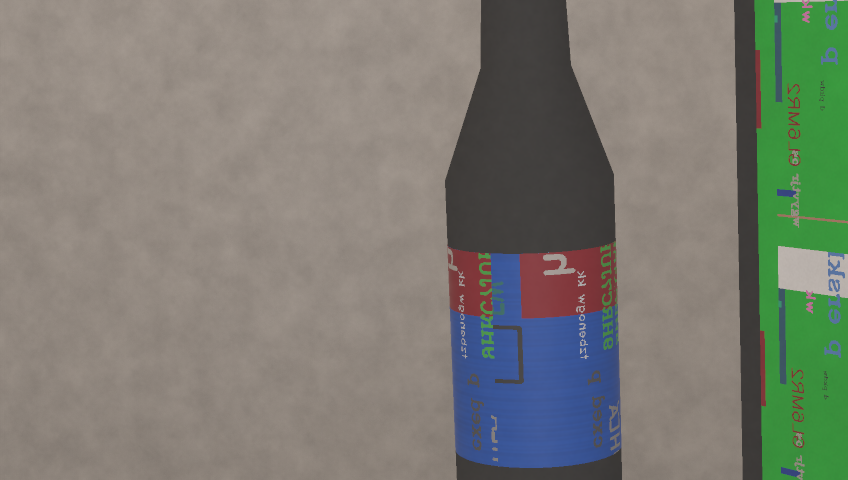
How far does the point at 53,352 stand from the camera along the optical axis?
3096 millimetres

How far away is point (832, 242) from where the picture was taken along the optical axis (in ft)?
1.736

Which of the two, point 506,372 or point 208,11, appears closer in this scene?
point 506,372

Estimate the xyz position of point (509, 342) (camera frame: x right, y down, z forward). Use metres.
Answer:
(0.029, 0.035, 0.629)

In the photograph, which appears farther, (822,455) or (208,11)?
(208,11)

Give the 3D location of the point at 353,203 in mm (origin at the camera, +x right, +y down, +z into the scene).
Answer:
(-114, -59, 2963)

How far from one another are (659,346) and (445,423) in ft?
1.222

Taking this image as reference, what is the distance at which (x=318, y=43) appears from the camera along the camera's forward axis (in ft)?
9.634

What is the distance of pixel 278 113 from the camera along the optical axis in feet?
9.727

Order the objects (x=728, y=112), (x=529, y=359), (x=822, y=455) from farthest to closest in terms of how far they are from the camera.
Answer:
(x=728, y=112) → (x=529, y=359) → (x=822, y=455)

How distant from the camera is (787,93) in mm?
537

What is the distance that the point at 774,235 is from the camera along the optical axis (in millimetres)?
547

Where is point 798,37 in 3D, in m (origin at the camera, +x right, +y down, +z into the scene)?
(0.109, -0.059, 0.531)

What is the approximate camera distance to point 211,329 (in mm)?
3038

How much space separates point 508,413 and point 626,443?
2.336 meters

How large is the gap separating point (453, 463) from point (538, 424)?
2.381 meters

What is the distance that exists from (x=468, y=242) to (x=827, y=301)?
144 mm

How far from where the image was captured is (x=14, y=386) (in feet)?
10.230

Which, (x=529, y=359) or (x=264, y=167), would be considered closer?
(x=529, y=359)

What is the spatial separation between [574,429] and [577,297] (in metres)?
0.046

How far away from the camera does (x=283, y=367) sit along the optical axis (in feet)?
9.921

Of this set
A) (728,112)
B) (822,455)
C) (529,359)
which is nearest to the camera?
(822,455)
